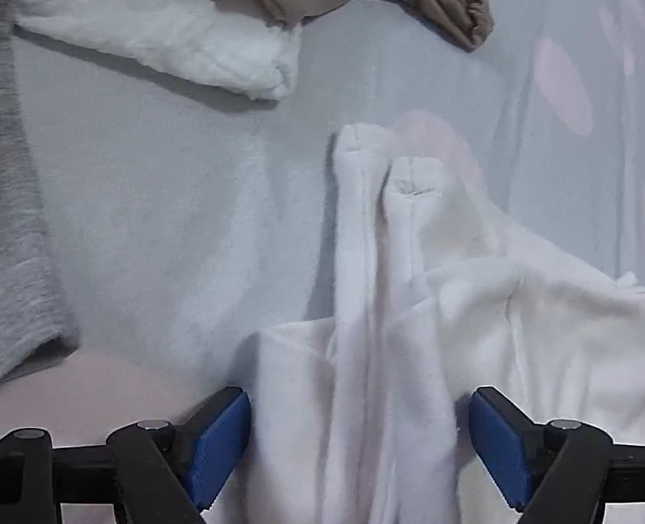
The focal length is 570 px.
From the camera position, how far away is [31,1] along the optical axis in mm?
122

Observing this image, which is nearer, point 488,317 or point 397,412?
point 397,412

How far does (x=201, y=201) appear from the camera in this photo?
0.16 m

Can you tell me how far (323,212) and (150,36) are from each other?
7.7 cm

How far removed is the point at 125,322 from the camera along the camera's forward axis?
134 millimetres

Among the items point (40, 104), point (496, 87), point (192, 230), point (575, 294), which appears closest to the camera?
point (40, 104)

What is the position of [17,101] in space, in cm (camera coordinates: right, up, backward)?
(-7.8, 4.0, -12.5)

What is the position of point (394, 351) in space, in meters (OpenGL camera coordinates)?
(0.019, -0.024, -0.146)

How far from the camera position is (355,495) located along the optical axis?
0.13m

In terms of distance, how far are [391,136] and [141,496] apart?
15.7 cm

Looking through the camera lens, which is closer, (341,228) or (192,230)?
(192,230)

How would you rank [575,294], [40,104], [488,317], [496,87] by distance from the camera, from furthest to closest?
1. [496,87]
2. [575,294]
3. [488,317]
4. [40,104]

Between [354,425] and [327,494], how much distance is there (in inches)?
0.76

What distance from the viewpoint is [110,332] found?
0.13 meters

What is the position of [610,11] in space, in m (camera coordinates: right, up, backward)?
(0.274, 0.244, -0.455)

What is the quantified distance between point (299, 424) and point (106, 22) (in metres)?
0.12

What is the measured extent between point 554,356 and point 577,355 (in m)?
0.02

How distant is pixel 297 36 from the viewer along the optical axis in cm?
18.1

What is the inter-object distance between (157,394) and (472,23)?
0.23 m

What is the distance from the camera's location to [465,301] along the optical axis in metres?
0.16

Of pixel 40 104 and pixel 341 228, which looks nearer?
pixel 40 104

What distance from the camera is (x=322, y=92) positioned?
0.19 m

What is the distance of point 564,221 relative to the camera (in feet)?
0.88
